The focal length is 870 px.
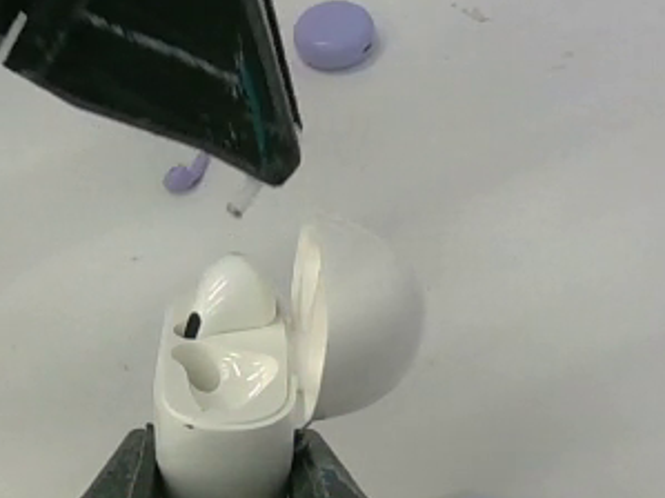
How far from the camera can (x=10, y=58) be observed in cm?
20.2

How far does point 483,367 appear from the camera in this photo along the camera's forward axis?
40.6cm

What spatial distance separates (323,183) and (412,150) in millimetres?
54

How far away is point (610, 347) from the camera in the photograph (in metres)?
0.409

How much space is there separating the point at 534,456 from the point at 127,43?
25.2 centimetres

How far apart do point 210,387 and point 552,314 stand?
32.2 centimetres

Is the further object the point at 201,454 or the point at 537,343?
the point at 537,343

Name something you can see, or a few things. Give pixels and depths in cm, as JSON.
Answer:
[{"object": "white charging case", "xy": [232, 430], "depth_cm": 11.2}]

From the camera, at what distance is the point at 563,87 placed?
521 millimetres

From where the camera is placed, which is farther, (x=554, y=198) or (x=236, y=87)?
(x=554, y=198)

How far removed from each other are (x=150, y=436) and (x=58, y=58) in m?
0.114

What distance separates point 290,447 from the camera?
0.395 ft

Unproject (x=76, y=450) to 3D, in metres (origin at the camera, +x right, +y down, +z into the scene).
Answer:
(-0.119, 0.093, 0.388)

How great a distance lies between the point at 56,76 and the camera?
213 millimetres

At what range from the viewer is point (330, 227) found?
0.130 m

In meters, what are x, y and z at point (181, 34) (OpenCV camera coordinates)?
(-0.038, -0.053, 0.221)

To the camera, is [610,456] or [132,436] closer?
[132,436]

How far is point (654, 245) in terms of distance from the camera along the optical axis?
446mm
